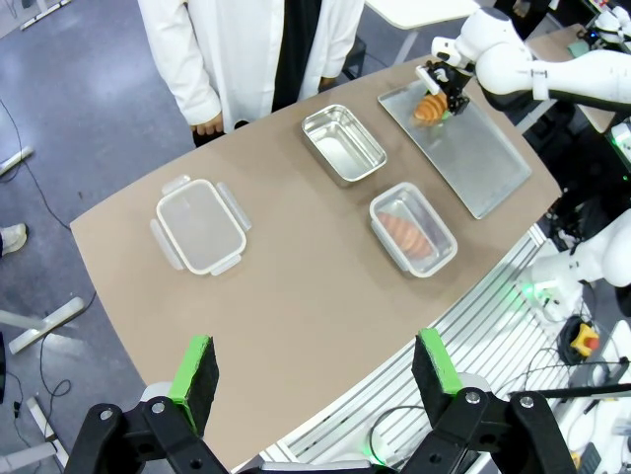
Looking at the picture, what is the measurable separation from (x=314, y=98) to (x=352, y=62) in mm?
945

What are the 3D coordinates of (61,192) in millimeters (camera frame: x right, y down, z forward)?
(-1276, -253, 1474)

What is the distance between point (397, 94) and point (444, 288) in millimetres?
534

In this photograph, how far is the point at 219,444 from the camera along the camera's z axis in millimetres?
566

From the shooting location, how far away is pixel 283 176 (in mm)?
760

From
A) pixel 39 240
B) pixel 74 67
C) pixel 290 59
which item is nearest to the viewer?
pixel 290 59

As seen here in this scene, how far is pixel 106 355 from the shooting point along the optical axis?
4.252 ft

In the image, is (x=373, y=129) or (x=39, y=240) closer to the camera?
(x=373, y=129)

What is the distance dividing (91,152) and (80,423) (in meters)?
1.315

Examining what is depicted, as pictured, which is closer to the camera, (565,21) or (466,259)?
(466,259)

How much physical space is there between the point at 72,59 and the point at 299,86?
6.388 ft

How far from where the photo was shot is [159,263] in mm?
655

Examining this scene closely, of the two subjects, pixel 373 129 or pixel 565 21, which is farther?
pixel 565 21

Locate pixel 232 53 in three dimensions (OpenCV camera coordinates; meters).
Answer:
(-0.170, -0.386, 0.651)

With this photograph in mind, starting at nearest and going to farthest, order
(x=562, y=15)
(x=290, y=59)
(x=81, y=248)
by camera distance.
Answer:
1. (x=81, y=248)
2. (x=290, y=59)
3. (x=562, y=15)

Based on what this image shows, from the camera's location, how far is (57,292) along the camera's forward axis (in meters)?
1.326

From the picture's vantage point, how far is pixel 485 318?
0.892 meters

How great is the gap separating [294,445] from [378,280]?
413mm

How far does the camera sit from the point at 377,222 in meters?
0.702

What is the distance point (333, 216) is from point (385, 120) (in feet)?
1.026

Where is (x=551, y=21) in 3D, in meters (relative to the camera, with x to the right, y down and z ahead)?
(2.181, -2.037, 2.317)

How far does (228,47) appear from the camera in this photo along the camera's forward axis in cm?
63.7

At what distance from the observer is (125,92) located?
1.714 meters
